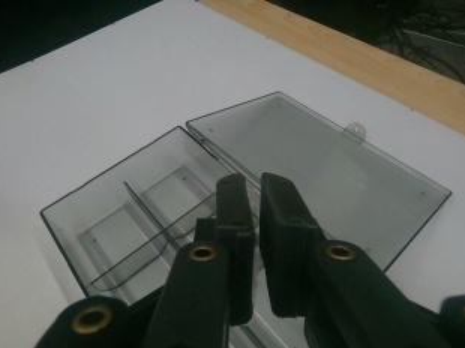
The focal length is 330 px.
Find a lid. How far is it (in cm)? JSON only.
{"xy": [372, 198], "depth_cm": 25.8}
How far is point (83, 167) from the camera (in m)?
0.31
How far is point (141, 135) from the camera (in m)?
0.33
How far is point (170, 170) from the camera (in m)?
0.29
